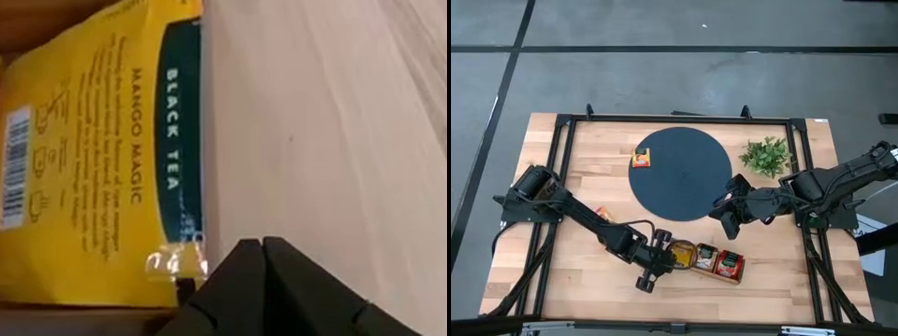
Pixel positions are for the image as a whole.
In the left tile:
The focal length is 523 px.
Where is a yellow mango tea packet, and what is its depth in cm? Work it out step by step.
Position in the image: (98, 143)
Endpoints: (93, 305), (95, 13)
Size in pixels = sqrt((95 - 93)**2 + (305 - 13)**2) = 292 px
Actual size ~ 6.5 cm
Distance from the camera = focal length * actual size / size in pixels = 523 * 6.5 / 292 = 11.6 cm
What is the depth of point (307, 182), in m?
0.152
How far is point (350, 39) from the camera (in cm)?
16.2
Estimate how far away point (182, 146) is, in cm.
9.8
